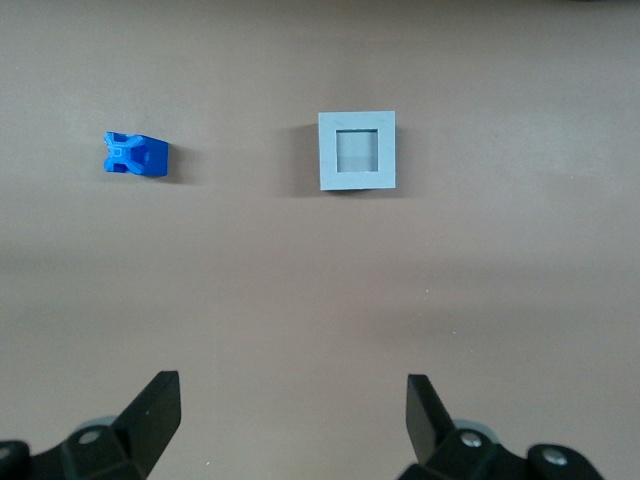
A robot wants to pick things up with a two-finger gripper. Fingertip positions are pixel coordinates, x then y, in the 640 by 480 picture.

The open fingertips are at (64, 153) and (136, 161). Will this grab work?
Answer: No

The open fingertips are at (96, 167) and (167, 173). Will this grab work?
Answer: Yes

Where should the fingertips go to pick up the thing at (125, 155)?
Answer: [[128, 125], [140, 183]]

